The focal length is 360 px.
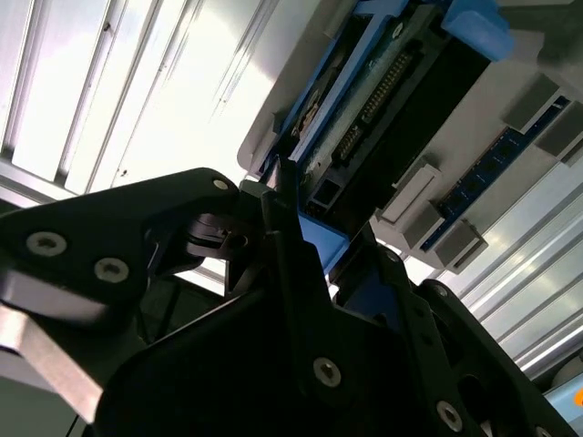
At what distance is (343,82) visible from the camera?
0.451 ft

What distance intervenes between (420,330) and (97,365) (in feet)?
0.225

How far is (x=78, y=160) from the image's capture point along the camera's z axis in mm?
276

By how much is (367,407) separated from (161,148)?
0.248m

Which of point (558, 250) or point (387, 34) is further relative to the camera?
point (558, 250)

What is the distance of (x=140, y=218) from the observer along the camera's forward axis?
81 millimetres

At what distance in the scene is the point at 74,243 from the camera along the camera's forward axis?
0.221ft

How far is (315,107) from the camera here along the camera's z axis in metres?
0.175

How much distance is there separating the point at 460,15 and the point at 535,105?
0.188m

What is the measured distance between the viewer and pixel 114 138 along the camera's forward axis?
268mm

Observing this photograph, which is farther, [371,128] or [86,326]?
[371,128]

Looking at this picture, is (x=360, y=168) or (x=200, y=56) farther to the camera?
(x=200, y=56)

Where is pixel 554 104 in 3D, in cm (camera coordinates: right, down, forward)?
(17.0, -7.2, 22.9)

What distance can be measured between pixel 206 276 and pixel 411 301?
262 mm

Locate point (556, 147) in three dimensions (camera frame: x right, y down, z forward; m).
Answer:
(0.185, -0.048, 0.248)

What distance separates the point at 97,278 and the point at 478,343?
97 mm

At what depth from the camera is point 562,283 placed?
0.342 meters

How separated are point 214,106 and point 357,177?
173 millimetres

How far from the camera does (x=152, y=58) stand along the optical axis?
0.787ft

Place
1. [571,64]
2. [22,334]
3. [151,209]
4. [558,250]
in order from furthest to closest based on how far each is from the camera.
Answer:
[558,250] → [571,64] → [151,209] → [22,334]

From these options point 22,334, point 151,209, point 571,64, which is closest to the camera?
point 22,334

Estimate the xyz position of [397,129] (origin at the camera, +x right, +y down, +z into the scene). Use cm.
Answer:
(3.2, -2.6, 10.7)

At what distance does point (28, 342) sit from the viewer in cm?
6.2
